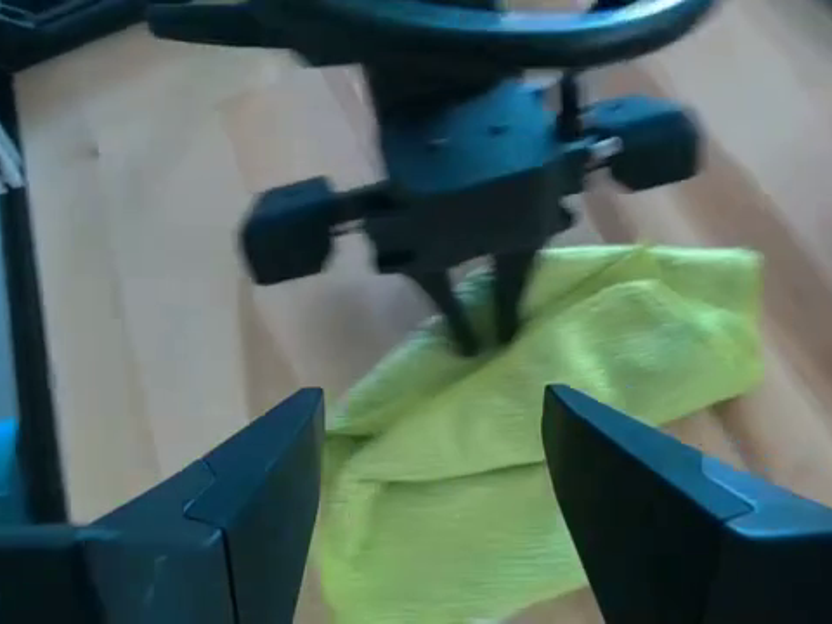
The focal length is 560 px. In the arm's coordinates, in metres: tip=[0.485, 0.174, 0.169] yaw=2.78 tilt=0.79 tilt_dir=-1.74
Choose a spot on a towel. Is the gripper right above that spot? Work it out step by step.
Towel: pixel (442, 548)
Going straight down, the gripper lands at: (469, 495)
Gap right in the image ≈ -0.013 m
Gap up in the image ≈ -0.023 m
Image right, in the arm's axes = (cos(yaw), sin(yaw)) = (cos(2.78), sin(2.78)) = (-0.935, 0.354)
Image up, in the arm's axes = (-sin(yaw), cos(yaw)) = (-0.354, -0.935)
Move = gap right × image right + gap up × image up = -0.013 × (-0.935, 0.354) + (-0.023) × (-0.354, -0.935) = (0.020, 0.017) m
New position = tip + move = (0.485, 0.174) + (0.020, 0.017) = (0.505, 0.191) m
Length of the move = √(0.020² + 0.017²) = 0.026 m
Lined up (within 0.02 m)? 0.026 ≥ 0.02, so no
